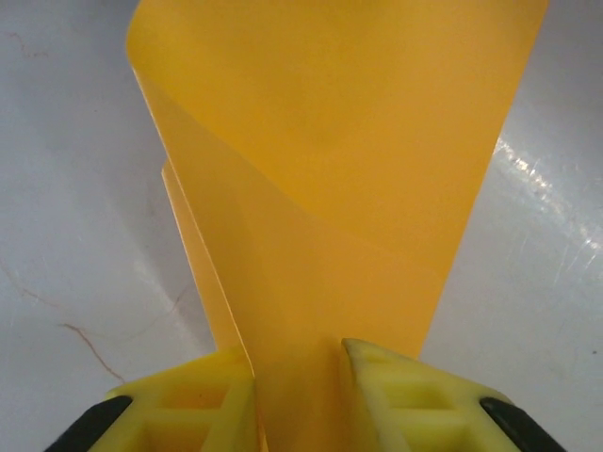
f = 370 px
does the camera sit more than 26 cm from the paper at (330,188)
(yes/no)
no
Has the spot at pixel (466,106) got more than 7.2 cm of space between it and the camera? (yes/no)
yes
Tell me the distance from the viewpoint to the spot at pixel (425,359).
around 10.4 cm
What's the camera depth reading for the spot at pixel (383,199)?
around 11.1 cm
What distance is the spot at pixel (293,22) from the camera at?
around 12.8 cm
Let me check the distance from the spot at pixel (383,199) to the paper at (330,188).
around 1.7 cm
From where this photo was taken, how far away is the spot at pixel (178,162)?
around 12.6 cm
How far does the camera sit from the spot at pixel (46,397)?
around 11.8 cm
